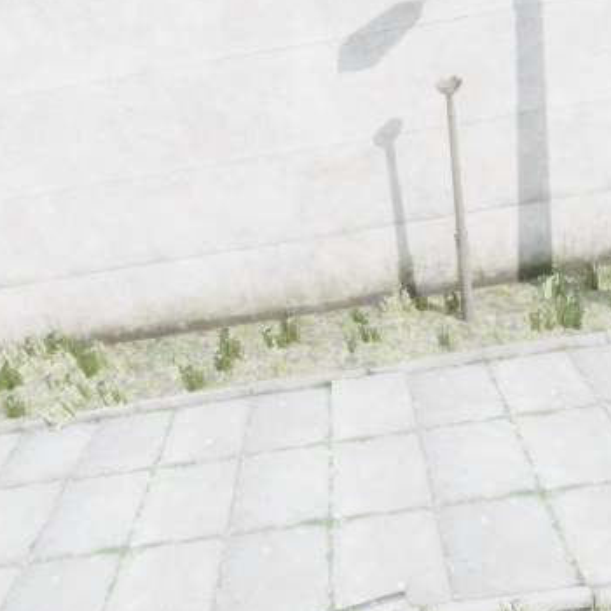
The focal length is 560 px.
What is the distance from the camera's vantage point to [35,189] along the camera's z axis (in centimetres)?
797

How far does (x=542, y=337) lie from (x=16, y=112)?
24.7 feet

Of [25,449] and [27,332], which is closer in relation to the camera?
[25,449]

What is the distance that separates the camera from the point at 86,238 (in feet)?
27.3

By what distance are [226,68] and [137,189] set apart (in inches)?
84.4

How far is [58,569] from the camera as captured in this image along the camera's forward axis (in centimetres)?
580

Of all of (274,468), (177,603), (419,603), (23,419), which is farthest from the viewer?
(23,419)

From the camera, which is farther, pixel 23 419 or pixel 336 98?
pixel 23 419

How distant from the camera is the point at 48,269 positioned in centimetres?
862

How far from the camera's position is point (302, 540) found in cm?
546

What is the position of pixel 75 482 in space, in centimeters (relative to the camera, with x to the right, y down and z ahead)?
(-255, 193, 676)

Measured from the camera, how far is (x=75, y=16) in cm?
677

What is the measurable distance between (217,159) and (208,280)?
74.9 inches

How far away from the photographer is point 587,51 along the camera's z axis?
263 inches

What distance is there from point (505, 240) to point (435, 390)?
2.77m

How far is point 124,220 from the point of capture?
8170mm

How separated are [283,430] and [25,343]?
4662 millimetres

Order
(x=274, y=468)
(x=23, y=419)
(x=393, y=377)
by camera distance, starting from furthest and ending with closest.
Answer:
(x=23, y=419) → (x=393, y=377) → (x=274, y=468)

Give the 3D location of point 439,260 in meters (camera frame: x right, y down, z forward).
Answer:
(2.04, -0.72, 8.32)

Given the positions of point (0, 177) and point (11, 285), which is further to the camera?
point (11, 285)

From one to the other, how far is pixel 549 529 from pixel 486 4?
5.89 metres

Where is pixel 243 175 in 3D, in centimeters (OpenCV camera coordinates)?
(-85, -187, 775)

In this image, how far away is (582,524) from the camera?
195 inches
